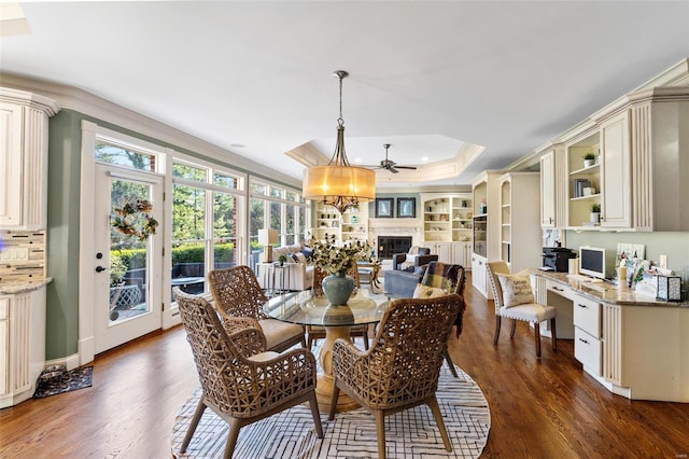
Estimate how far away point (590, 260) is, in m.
3.471
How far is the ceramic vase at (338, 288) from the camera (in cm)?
257.2
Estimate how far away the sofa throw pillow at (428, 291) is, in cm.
261.7
